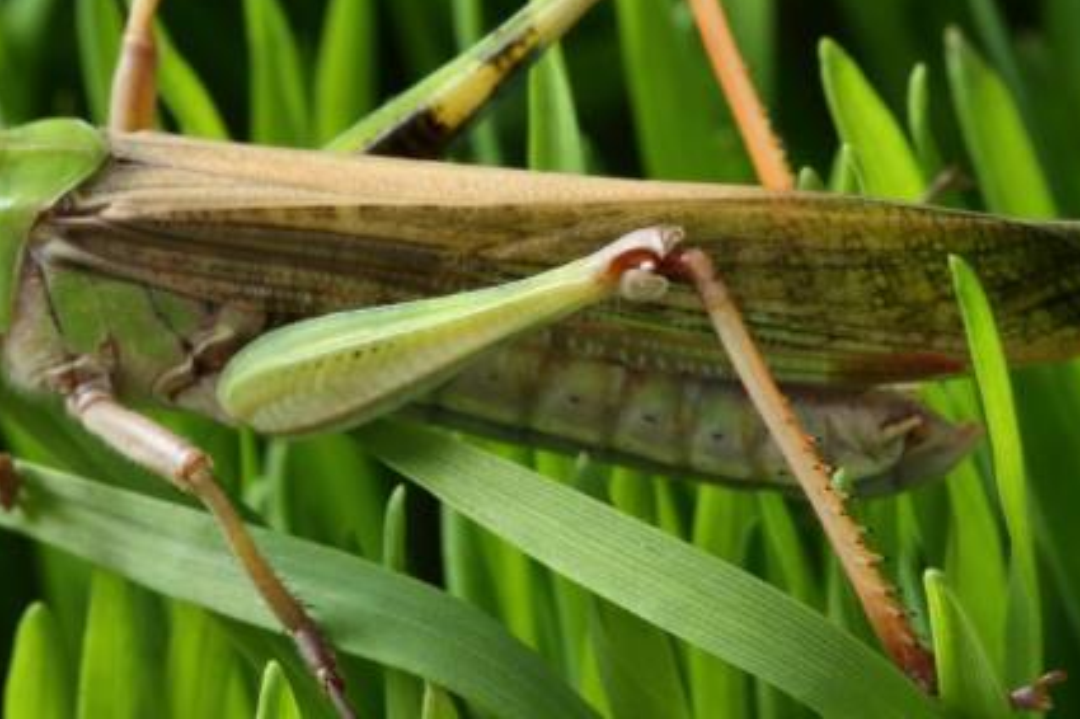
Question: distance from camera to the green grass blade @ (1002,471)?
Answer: Approximately 6.2 inches.

